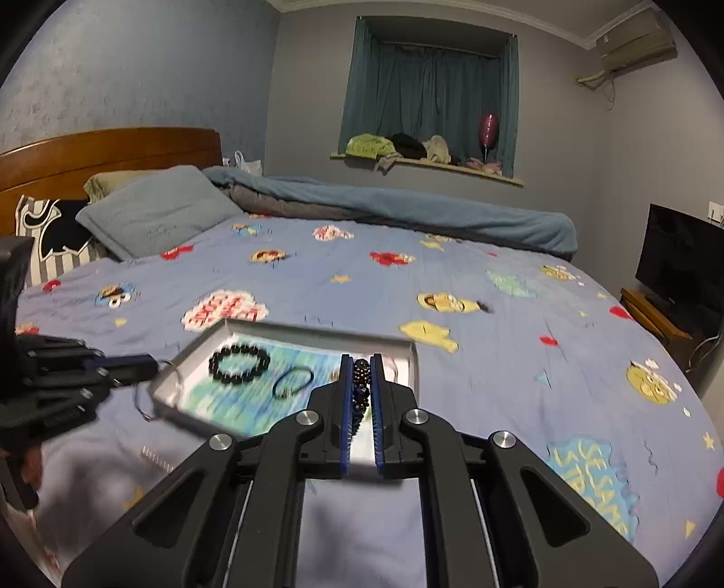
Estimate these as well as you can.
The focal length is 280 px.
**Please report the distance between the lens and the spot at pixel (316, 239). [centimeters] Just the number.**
90.4

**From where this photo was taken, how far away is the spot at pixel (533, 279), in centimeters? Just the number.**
68.9

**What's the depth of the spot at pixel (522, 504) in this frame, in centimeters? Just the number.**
4.0

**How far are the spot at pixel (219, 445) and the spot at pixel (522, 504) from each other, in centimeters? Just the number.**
7.6

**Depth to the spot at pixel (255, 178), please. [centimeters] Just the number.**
124.8

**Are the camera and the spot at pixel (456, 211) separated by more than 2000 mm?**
nope

